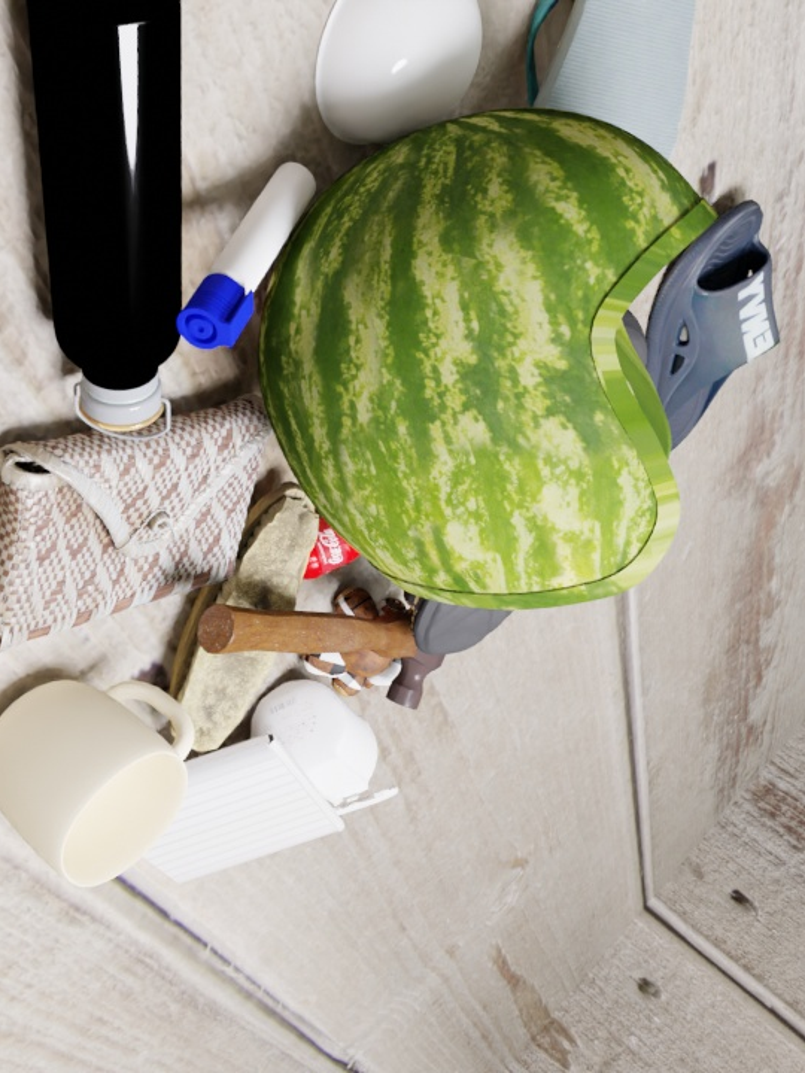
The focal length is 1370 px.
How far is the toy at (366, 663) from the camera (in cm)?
106.4
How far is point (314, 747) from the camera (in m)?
1.039
